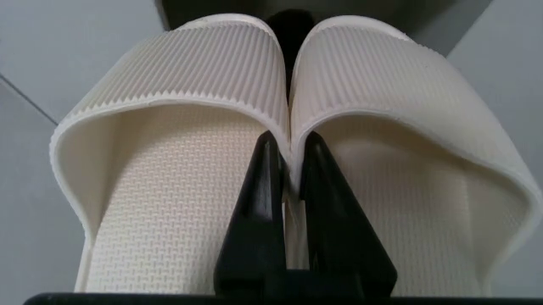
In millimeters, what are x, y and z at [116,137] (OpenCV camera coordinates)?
(-79, -7, 143)

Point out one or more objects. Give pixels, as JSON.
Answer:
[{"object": "white slippers", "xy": [212, 93]}]

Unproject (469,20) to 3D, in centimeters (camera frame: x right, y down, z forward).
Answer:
(15.6, -10.3, 22.0)

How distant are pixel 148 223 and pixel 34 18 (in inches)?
11.98

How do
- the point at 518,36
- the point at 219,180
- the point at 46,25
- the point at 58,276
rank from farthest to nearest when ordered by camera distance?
the point at 58,276, the point at 46,25, the point at 518,36, the point at 219,180

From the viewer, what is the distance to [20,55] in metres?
0.348

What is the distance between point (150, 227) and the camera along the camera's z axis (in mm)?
127

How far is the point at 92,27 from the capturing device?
0.950ft

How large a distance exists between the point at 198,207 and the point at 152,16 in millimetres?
223

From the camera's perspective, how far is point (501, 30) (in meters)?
0.203

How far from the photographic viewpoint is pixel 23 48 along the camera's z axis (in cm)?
33.6

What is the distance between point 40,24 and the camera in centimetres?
29.8

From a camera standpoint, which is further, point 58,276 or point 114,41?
point 58,276

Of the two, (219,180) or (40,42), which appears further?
(40,42)

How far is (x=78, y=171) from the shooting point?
127 millimetres

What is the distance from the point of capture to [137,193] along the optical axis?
140 mm

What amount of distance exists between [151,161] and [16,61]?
0.363 m

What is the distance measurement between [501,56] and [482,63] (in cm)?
1.3
